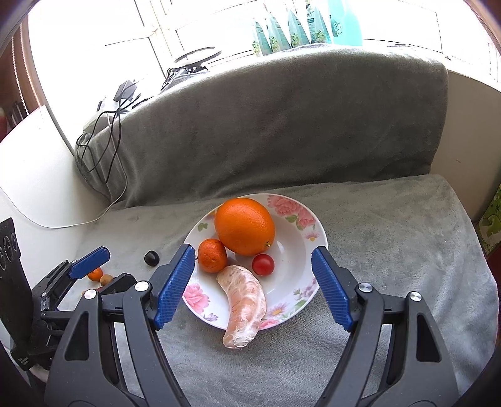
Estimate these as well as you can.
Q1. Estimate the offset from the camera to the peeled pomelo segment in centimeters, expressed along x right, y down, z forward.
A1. [-0.8, 9.4, 14.7]

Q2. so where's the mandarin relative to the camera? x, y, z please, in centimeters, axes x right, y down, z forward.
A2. [-4.3, 6.5, 20.5]

